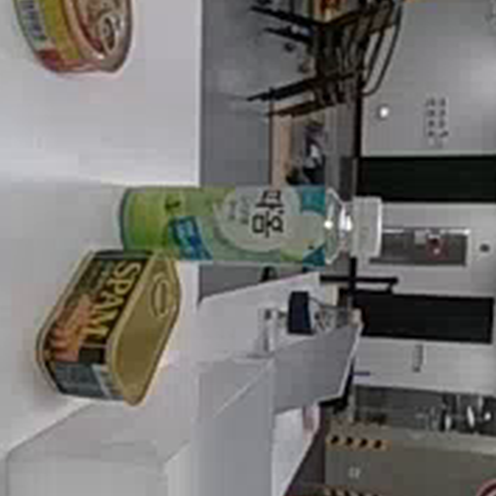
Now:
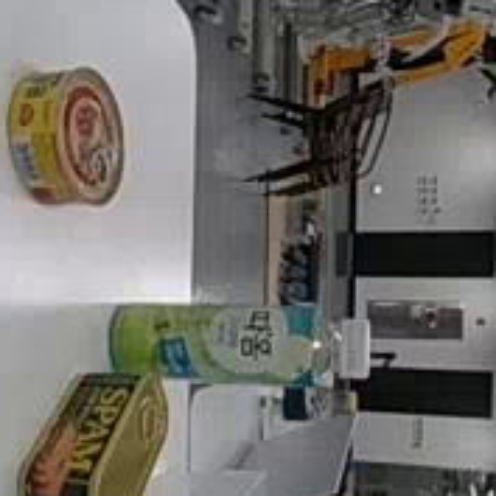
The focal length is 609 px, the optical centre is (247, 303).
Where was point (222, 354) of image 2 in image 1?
[234, 232]
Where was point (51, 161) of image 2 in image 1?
[59, 17]
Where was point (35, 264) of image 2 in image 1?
[45, 133]
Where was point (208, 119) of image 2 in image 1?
[210, 32]
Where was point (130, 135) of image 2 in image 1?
[137, 10]
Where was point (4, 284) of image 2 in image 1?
[15, 148]
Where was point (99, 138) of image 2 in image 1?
[106, 1]
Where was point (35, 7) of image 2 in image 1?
out of view
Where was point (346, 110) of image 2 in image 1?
[353, 24]
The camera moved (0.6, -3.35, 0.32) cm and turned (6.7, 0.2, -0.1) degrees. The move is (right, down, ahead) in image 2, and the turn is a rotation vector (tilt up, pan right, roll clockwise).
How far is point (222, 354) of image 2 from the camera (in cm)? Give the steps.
Same point in image 1: (234, 232)
Lens distortion: small
With the camera's turn undone = (234, 232) rotated by (-6.7, -0.2, 0.1) degrees = (232, 304)
Disparity in y = 304 - 354 = -50 px
Pixels from centre = 304 - 303 = 1 px
Depth = (focal length * move down - pixels from centre * move ahead) / disparity = (609 * (-3.35) - 1 * 0.32) / (-50) = (-2040.15 - 0.32) / (-50) = -2040.47 / (-50) = 40.8 cm
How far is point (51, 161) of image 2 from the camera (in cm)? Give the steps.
Same point in image 1: (59, 17)
Lens distortion: small
With the camera's turn undone = (59, 17) rotated by (-6.7, -0.2, 0.1) degrees = (66, 99)
Disparity in y = 99 - 161 = -62 px
Pixels from centre = 99 - 303 = -204 px
Depth = (focal length * move down - pixels from centre * move ahead) / disparity = (609 * (-3.35) - (-204) * 0.32) / (-62) = (-2040.15 - (-65.28)) / (-62) = -1974.87 / (-62) = 31.9 cm
